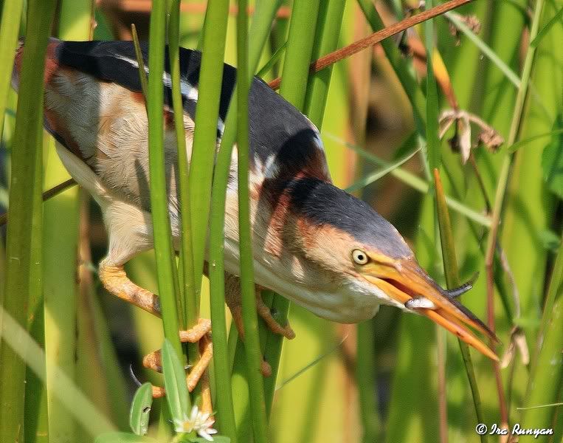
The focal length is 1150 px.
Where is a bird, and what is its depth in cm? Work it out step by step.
Position in the image: (281, 190)
Edge pixels: (15, 68), (495, 356)
Span in pixels = √((495 − 15)² + (356 − 68)²) = 560 px
Physical span ≈ 22.6 cm
Depth = focal length × physical span ÷ span in pixels = 1150 × 22.6 ÷ 560 = 46.4 cm
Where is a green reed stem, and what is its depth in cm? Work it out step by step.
Position in the image: (454, 284)
Edge pixels: (436, 169), (482, 441)
Span in pixels = √((482 − 436)² + (441 − 169)²) = 276 px
Physical span ≈ 10.4 cm
Depth = focal length × physical span ÷ span in pixels = 1150 × 10.4 ÷ 276 = 43.3 cm
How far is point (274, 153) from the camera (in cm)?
46.7
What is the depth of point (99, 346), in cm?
55.9
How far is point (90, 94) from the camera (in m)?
0.508
